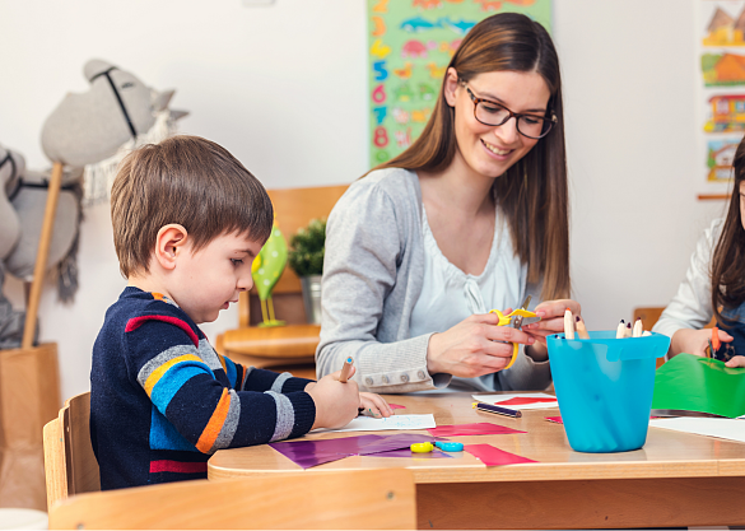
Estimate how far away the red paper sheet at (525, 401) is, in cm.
92.8
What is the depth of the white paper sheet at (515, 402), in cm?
97.0
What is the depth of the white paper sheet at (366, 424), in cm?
79.3
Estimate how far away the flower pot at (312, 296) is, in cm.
211.7
